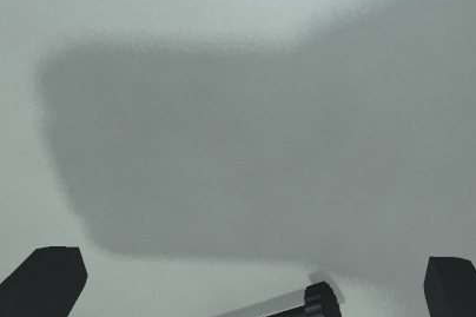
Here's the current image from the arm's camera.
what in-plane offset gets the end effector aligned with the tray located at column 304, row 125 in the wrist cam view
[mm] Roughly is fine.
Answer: You'd go 10 mm to the right and 21 mm up.
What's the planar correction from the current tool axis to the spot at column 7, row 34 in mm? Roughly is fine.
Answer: 47 mm to the left and 40 mm up, then it's aligned.
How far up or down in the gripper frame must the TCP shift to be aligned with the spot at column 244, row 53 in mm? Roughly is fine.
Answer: 37 mm up.
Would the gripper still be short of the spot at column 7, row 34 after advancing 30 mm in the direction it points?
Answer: no
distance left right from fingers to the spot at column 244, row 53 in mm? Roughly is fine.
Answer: Probably 2 mm to the left.
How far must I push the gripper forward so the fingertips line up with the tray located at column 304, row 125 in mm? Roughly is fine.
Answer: Still 19 mm.
